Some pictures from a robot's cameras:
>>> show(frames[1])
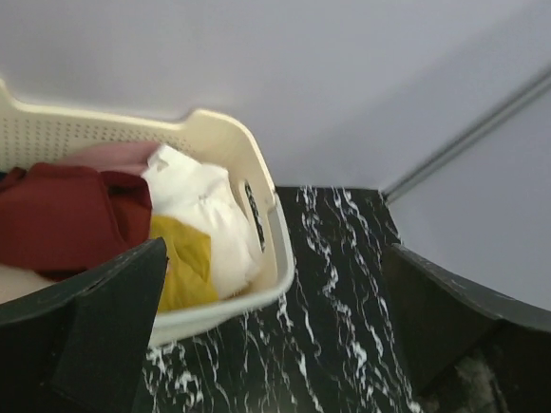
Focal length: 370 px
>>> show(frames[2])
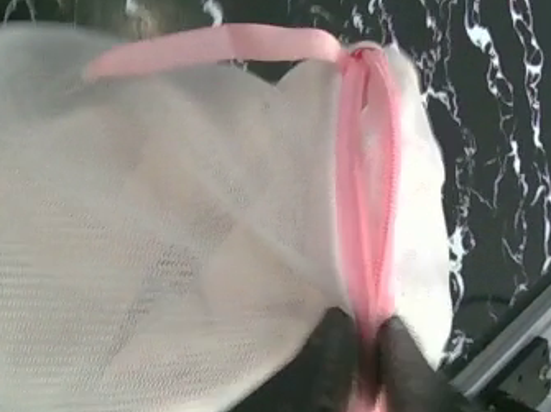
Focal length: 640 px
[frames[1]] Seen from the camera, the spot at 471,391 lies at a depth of 82 mm.
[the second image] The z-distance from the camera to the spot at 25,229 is 231 mm.
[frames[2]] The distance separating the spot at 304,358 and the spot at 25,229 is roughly 154 mm.
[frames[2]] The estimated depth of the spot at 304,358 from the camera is 106 mm.
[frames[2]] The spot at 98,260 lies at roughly 221 mm from the camera.
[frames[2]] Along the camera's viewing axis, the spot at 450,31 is 426 mm out.
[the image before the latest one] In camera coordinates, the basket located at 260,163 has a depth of 498 mm.
